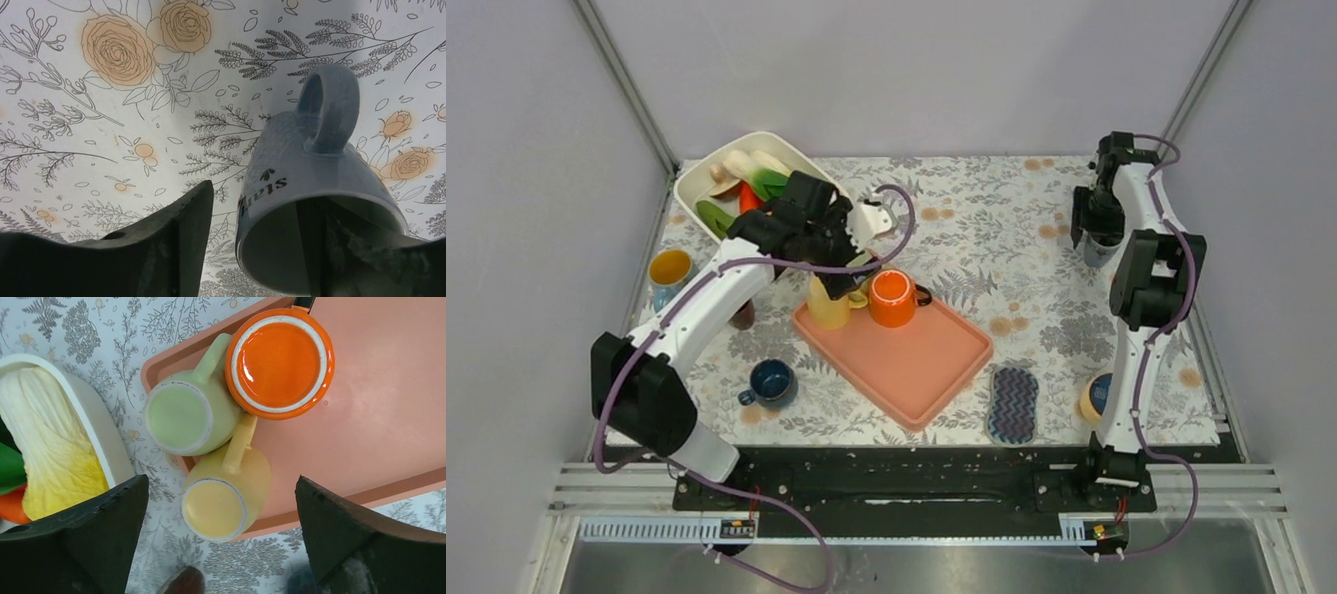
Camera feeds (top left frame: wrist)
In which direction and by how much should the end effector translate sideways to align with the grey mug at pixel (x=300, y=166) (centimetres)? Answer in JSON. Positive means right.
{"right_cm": 1.8}
